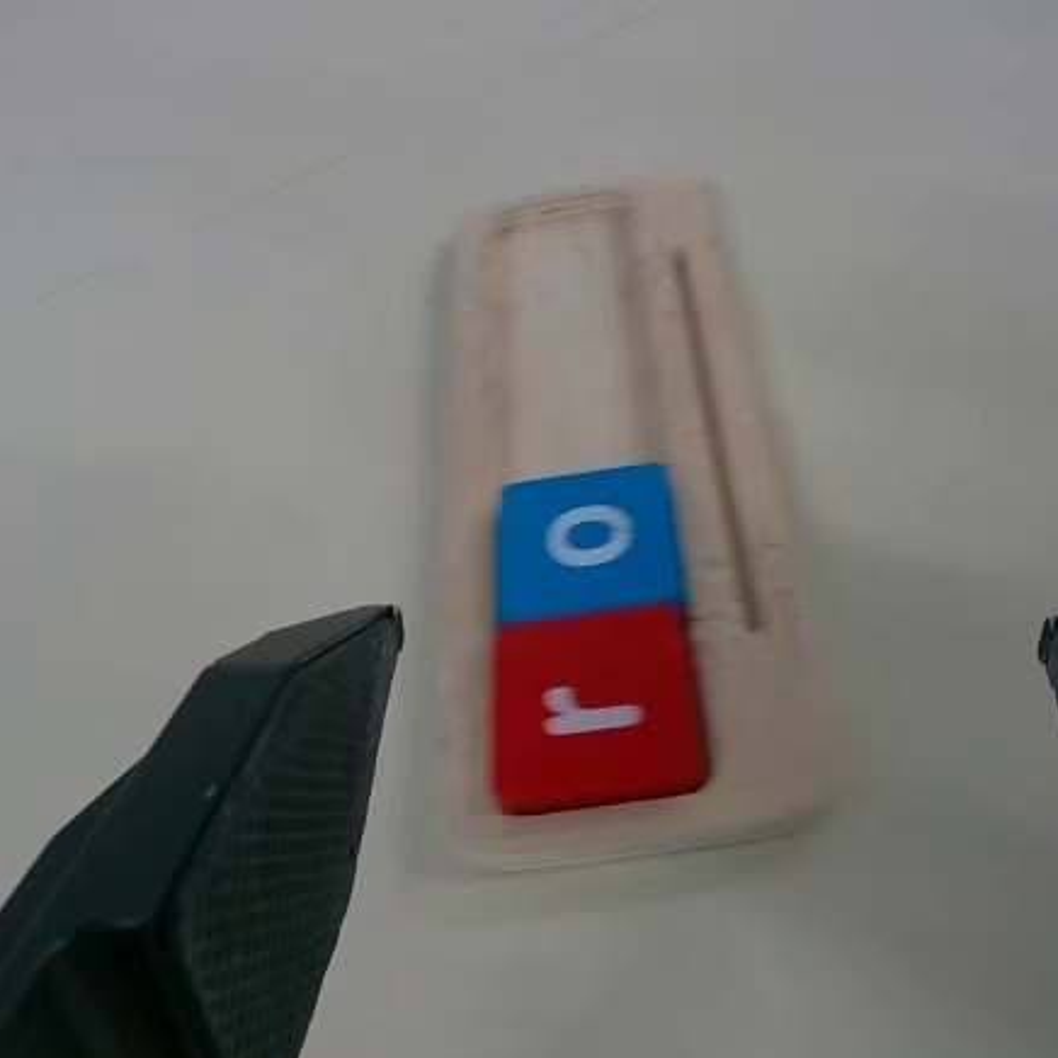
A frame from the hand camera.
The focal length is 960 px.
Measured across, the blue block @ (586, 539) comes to 1.2 inches.
